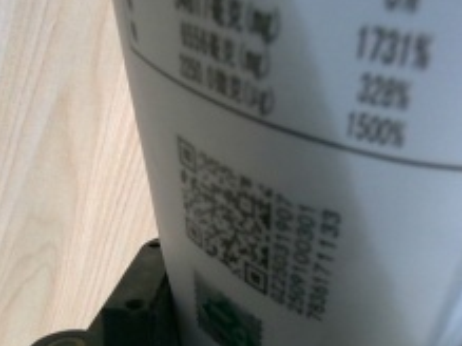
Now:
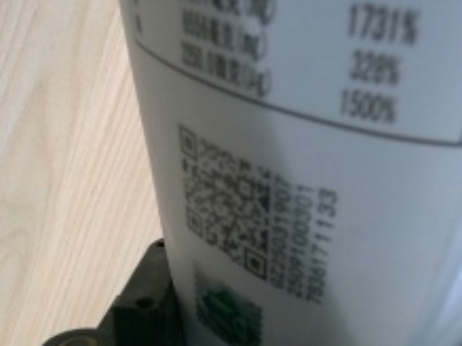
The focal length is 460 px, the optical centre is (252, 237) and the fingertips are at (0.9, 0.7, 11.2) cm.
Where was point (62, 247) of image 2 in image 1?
[90, 260]
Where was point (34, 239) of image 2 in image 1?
[63, 252]
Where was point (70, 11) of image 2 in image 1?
[88, 23]
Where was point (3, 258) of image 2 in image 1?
[33, 273]
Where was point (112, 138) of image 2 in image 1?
[134, 148]
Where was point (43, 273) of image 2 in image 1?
[72, 286]
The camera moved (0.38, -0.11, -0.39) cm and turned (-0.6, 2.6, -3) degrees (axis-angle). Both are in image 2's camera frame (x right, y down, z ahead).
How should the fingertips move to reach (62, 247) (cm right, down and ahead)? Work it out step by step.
In image 1: (90, 260)
Lens distortion: small
Without the rotation = (90, 260) rotated by (0.6, -2.6, 3) degrees = (65, 246)
Disparity in x = 65 − 62 = 3 px, too small to triangulate
Estimated depth ≈ 26.2 cm
Right of the camera = (x − centre x) × depth ÷ focal length = (62 − 252) × 26.2 ÷ 460 = -10.8 cm
Down from the camera = (y − centre y) × depth ÷ focal length = (247 − 237) × 26.2 ÷ 460 = 0.6 cm
Offset = (right, down, depth) − fingertips = (-10.8, 0.6, 26.2) − (0.9, 0.7, 11.2) = (-11.7, -0.1, 15.0) cm
Between the fingers? no
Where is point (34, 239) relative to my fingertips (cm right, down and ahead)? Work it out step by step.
In image 1: (63, 252)
Lens distortion: small
Without the rotation = (63, 252) rotated by (0.6, -2.6, 3) degrees = (38, 237)
Disparity in x = 38 − 34 = 4 px, too small to triangulate
Estimated depth ≈ 24.0 cm
Right of the camera = (x − centre x) × depth ÷ focal length = (34 − 252) × 24.0 ÷ 460 = -11.4 cm
Down from the camera = (y − centre y) × depth ÷ focal length = (239 − 237) × 24.0 ÷ 460 = 0.1 cm
Offset = (right, down, depth) − fingertips = (-11.4, 0.1, 24.0) − (0.9, 0.7, 11.2) = (-12.3, -0.6, 12.8) cm
Between the fingers? no
